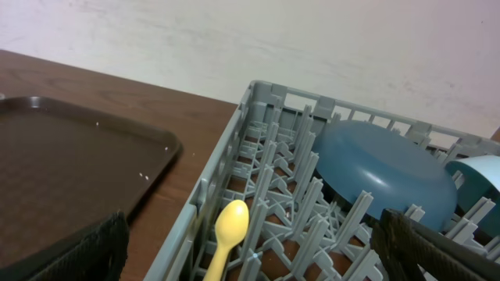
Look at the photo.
> how much distance between gripper fingers and the plate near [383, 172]
(Unit: m)
0.251
> Would the hand remain short of the light blue cup following a 0.4 metres forward move along its axis?
no
> Should the hand be moved left or right to match up with the light blue cup?
right
